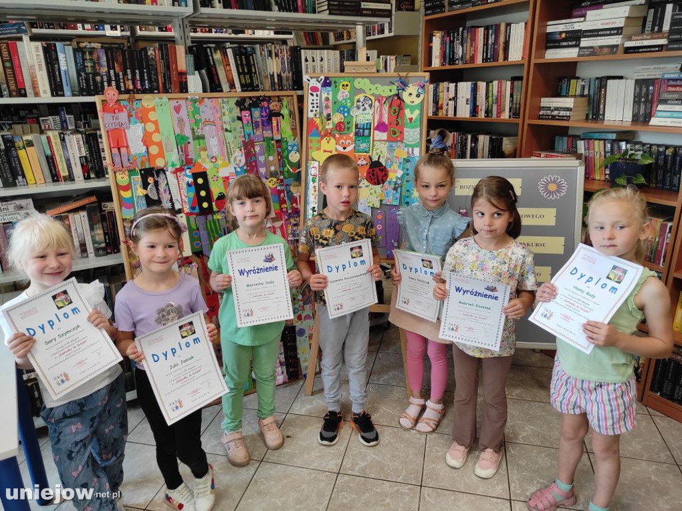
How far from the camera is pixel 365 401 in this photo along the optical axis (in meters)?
2.33

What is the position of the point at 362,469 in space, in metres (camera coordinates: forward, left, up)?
(2.08, -0.09, -0.91)

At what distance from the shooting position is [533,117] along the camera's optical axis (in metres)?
3.16

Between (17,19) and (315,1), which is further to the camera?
(315,1)

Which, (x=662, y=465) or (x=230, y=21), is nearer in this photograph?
(x=662, y=465)

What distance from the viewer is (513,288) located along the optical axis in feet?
6.05

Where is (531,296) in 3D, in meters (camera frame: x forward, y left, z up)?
(1.84, -0.72, -0.15)

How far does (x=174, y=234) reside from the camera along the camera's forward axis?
1674 millimetres

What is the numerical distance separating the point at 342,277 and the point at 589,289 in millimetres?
930

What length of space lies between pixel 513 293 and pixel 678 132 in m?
1.31

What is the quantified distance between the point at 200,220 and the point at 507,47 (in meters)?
2.40

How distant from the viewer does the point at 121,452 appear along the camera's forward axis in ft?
5.73

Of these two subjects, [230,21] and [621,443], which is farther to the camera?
[230,21]

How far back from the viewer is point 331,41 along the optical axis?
468 cm

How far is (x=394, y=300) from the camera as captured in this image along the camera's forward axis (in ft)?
7.64

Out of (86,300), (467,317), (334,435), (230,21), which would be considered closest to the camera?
(86,300)

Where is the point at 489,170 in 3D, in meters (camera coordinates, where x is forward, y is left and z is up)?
(2.41, -0.73, 0.42)

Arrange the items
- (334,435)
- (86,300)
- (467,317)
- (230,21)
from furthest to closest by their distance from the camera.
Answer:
1. (230,21)
2. (334,435)
3. (467,317)
4. (86,300)

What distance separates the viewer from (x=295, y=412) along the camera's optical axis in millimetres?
2469

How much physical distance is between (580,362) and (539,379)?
48.4 inches

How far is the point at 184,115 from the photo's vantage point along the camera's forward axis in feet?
7.63

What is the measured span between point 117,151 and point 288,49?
1.10 m

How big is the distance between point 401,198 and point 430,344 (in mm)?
729
